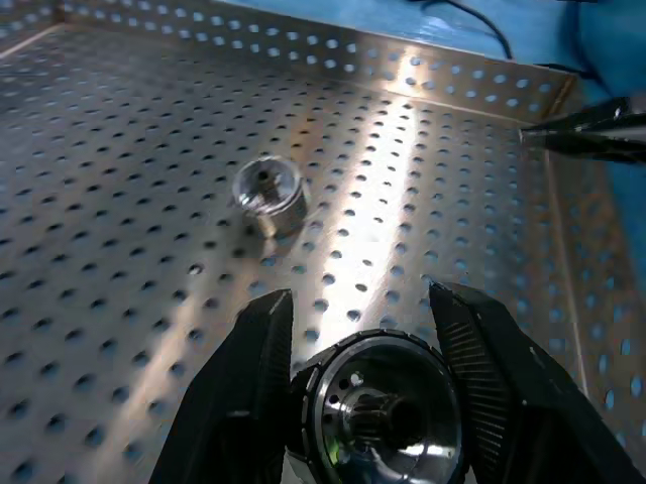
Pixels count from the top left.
is the camera less than 9.9 cm away from point (509, 289) Answer: No
Depth estimate for point (298, 379), please. In cm, please. Roughly is fine. Answer: 9 cm
How big is the depth gap between point (124, 207) and point (587, 341) (cm)? Roughly is fine. Answer: 3 cm
What depth does the camera see point (366, 82) at (cm)? Roughly is fine. Answer: 29 cm
Give me the depth of point (323, 96). In cm, please. Roughly is fine. Answer: 28 cm
what's the real distance point (124, 207) to point (587, 341)
In cm, please. Roughly is fine. Answer: 24 cm
Find the distance between point (361, 201) and the camera. In cm, please. Roughly is fine. Answer: 22 cm
